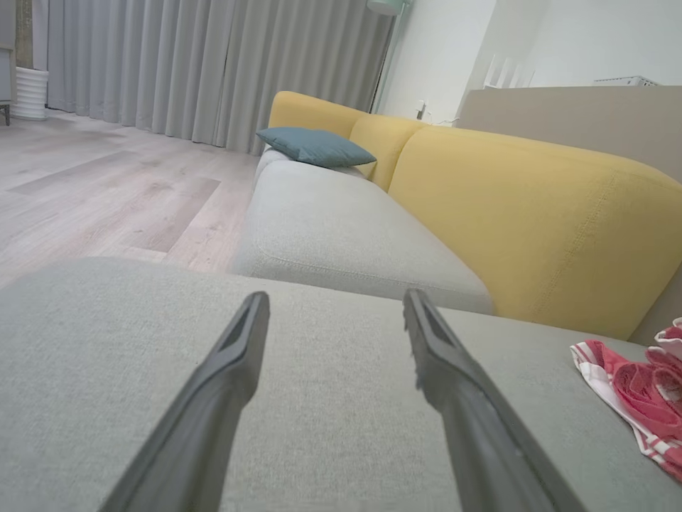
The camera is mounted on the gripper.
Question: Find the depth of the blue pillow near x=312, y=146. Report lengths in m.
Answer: 1.69 m

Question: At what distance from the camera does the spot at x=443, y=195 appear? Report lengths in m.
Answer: 1.18 m

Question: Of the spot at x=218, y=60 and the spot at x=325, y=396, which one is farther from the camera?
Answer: the spot at x=218, y=60

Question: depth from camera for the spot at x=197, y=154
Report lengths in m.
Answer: 2.95 m

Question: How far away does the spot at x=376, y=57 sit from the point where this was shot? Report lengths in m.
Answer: 3.49 m

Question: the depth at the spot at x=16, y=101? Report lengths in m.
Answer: 2.28 m

